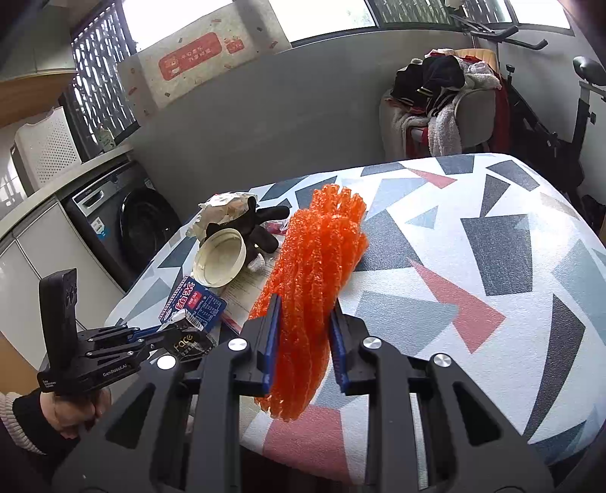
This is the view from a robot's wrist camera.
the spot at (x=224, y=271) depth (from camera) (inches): 11.7
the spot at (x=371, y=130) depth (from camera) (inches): 45.4
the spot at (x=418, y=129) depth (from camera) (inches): 33.1
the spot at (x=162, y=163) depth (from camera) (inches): 42.6
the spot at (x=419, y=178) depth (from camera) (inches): 16.1
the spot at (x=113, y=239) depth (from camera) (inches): 28.3
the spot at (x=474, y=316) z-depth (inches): 6.6
